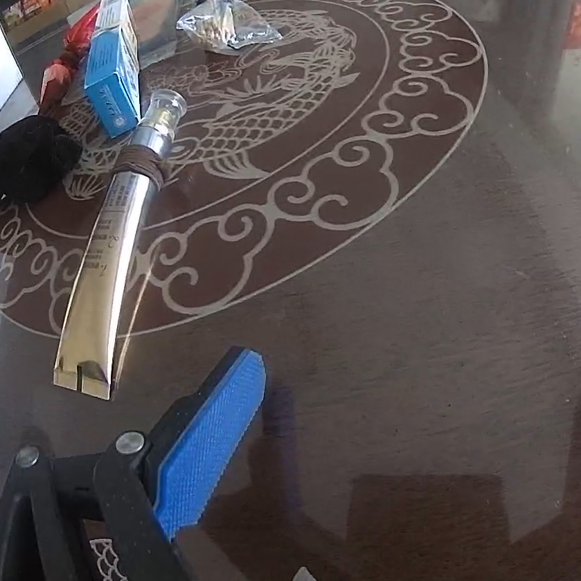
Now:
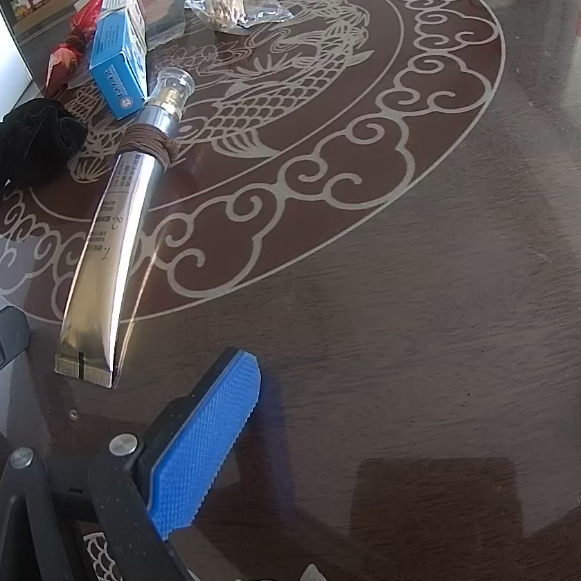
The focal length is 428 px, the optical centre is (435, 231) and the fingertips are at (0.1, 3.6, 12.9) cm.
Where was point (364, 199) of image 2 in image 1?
[350, 219]
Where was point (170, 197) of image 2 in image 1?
[163, 216]
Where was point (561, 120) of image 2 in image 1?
[541, 140]
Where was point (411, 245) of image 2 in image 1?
[395, 264]
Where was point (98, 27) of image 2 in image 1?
[92, 45]
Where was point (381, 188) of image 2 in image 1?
[366, 209]
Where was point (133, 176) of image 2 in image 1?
[128, 196]
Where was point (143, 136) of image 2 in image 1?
[138, 156]
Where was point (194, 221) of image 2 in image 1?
[187, 240]
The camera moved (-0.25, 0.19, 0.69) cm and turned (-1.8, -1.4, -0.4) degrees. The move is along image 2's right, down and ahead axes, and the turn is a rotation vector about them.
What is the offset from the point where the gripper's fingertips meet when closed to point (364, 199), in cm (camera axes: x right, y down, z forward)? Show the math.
Match in image 1: (350, 219)
Lens distortion: small
Corrected for the turn = (350, 219) rotated by (1.8, 1.4, 0.4) degrees = (361, 205)
Shift in y = 205 - 199 = 6 px, too small to triangulate
Estimated depth ≈ 15.0 cm
Right of the camera = (x - centre x) * depth / focal length = (364 - 435) * 15.0 / 428 = -2.5 cm
Down from the camera = (y - centre y) * depth / focal length = (199 - 231) * 15.0 / 428 = -1.1 cm
Offset = (right, down, depth) - fingertips = (-2.5, -1.1, 15.0) - (0.1, 3.6, 12.9) = (-2.6, -4.7, 2.1) cm
If I closed now, would that point be between the fingertips? no
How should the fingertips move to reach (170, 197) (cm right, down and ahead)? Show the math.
Match in image 1: (163, 216)
Lens distortion: too large to triangulate
Estimated depth ≈ 15.3 cm
Right of the camera ≈ -11.0 cm
Down from the camera ≈ -1.4 cm
Offset = (right, down, depth) - fingertips = (-11.0, -1.4, 15.3) - (0.1, 3.6, 12.9) = (-11.1, -5.0, 2.4) cm
If I closed now, would that point be between the fingertips? no
